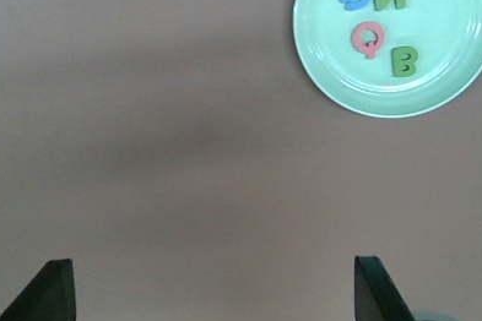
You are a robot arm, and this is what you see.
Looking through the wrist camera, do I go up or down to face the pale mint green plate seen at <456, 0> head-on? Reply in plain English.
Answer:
To point right at the pale mint green plate seen at <456, 0>, the image-frame shift for the gripper is up.
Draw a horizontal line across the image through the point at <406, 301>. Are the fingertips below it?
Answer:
No.
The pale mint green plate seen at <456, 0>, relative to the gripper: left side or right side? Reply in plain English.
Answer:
To center on the pale mint green plate seen at <456, 0>, the arm must translate right.
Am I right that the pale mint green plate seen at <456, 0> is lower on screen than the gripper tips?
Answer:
No.
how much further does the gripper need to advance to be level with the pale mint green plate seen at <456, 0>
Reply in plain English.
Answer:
For the fingertips to be even with the pale mint green plate seen at <456, 0>, the arm must advance 31.5 centimeters.
